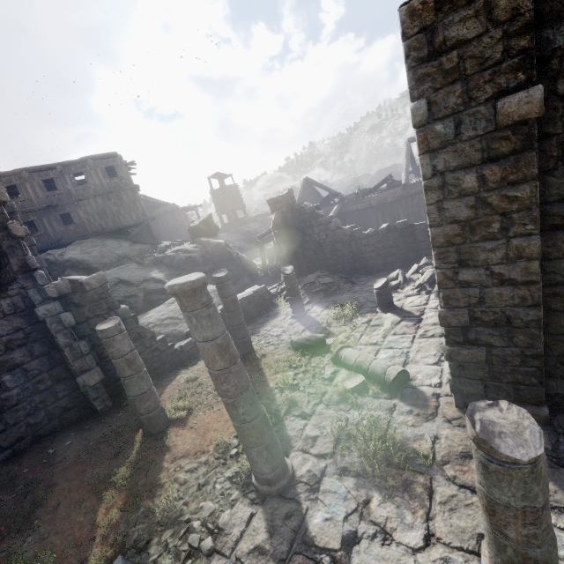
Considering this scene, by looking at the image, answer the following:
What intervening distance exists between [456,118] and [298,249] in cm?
1354

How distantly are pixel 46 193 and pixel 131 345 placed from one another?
22.8 m

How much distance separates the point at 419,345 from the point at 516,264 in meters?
4.08

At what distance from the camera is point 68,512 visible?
514 centimetres

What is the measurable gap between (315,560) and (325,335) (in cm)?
651

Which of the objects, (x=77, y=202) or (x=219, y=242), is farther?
(x=77, y=202)

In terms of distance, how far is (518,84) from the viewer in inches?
131

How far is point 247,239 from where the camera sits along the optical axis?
130 ft

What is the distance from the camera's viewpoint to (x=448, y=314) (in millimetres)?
4793

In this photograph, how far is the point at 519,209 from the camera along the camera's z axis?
3.77 meters

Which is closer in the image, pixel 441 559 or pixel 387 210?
pixel 441 559

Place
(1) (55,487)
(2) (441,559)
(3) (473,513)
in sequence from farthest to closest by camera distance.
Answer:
(1) (55,487), (3) (473,513), (2) (441,559)

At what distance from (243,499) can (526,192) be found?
6403 mm

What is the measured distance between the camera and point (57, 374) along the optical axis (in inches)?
297

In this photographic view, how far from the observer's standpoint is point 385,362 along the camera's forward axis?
6.70 metres

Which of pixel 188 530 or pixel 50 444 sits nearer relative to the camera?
pixel 188 530

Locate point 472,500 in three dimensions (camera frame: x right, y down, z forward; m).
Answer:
(2.65, 3.05, 3.92)

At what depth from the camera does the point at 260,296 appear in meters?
14.4

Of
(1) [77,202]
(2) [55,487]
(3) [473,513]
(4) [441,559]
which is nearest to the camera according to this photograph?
(4) [441,559]

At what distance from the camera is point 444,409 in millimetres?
5520

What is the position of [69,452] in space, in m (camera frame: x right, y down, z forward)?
(-4.99, 4.00, 6.62)

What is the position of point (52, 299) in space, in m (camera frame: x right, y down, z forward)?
(-5.96, 0.45, 7.32)

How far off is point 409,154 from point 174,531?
2417 centimetres
